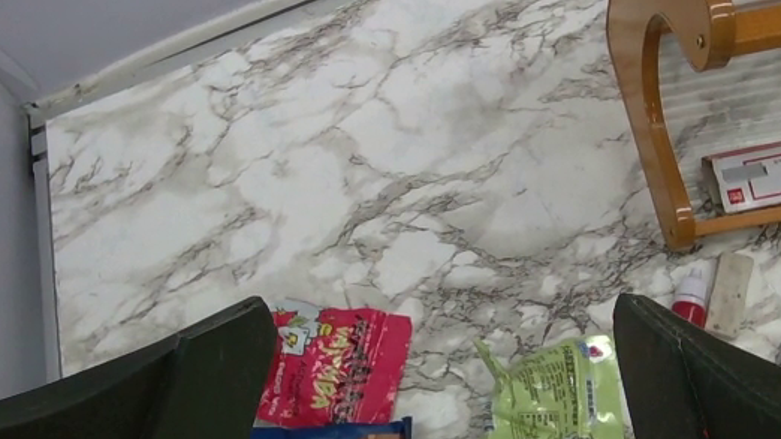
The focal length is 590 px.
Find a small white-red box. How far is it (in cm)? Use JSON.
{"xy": [772, 174], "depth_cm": 37.8}
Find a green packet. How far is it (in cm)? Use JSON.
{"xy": [557, 408], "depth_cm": 34.0}
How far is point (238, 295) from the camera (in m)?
0.42
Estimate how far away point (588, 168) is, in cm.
42.1
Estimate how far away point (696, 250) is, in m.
0.39
